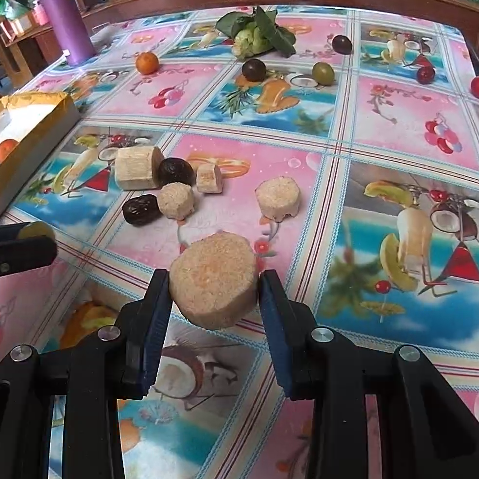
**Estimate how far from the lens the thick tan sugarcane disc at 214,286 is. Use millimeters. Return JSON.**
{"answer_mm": 105}

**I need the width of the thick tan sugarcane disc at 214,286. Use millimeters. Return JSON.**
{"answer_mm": 34}

